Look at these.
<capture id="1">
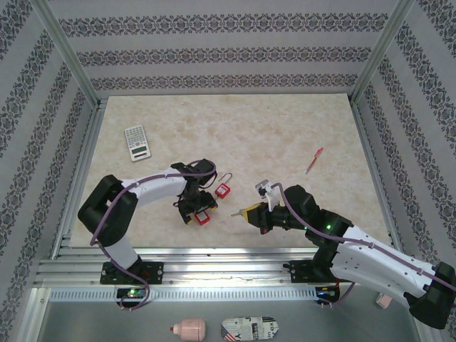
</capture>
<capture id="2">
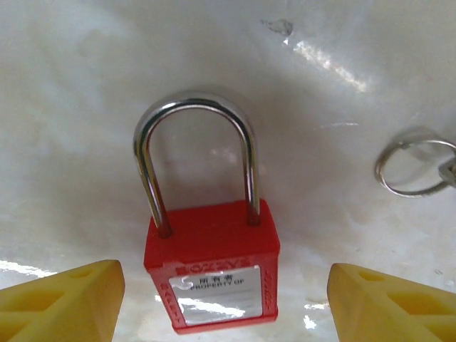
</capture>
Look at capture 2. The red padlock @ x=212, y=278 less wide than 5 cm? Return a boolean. True
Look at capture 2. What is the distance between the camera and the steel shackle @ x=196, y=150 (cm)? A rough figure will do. 8 cm
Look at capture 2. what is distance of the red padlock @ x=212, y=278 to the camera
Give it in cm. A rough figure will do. 8 cm
